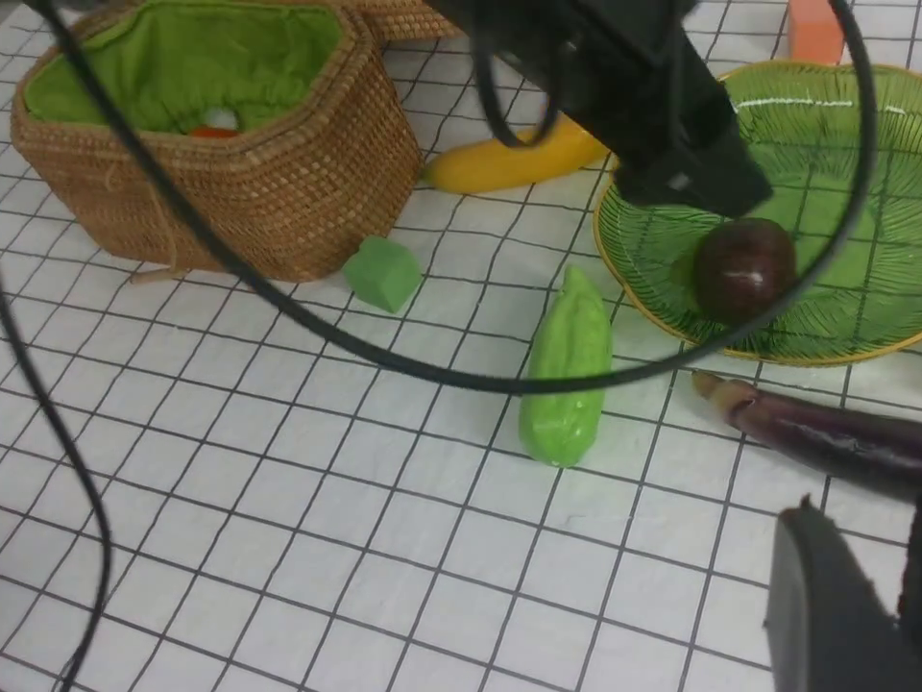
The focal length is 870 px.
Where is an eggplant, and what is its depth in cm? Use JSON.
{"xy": [863, 450], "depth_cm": 44.1}
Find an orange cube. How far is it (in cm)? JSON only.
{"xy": [814, 29], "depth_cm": 62.4}
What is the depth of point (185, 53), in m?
0.694
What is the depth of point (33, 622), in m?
0.526
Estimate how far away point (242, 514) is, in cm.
53.7
